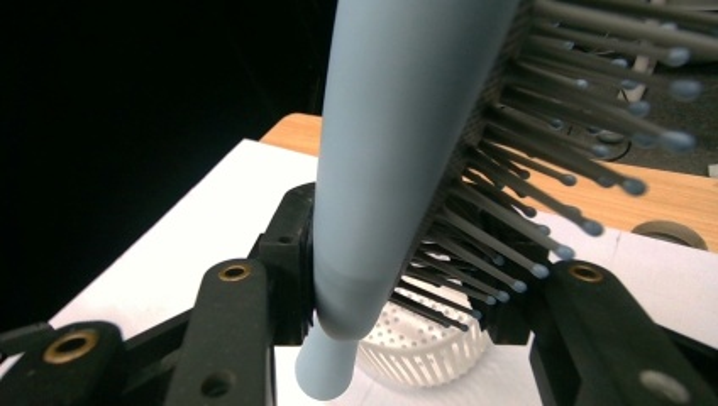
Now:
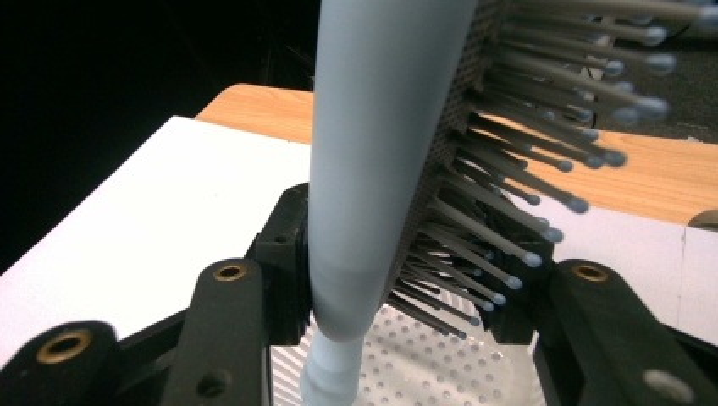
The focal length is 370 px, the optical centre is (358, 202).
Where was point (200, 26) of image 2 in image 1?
[261, 59]
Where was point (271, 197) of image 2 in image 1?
hidden
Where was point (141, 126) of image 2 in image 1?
[208, 144]
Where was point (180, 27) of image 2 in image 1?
[244, 61]
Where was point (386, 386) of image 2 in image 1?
[392, 332]
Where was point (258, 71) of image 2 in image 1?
[308, 97]
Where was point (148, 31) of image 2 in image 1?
[219, 65]
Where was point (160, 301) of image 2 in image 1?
hidden
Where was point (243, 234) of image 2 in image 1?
hidden
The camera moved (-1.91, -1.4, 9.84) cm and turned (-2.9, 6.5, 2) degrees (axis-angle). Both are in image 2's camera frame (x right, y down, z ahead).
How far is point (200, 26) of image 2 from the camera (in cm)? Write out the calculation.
Same point in image 1: (261, 59)
Lens distortion: small
Corrected for the turn = (261, 59) rotated by (2.9, -6.5, -2) degrees = (206, 35)
Parallax in y = 35 - 26 = 9 px, too small to triangulate
Estimated depth ≈ 114.2 cm
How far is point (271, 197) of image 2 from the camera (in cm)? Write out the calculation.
Same point in image 1: hidden, so can't triangulate
Estimated depth ≈ 33.1 cm
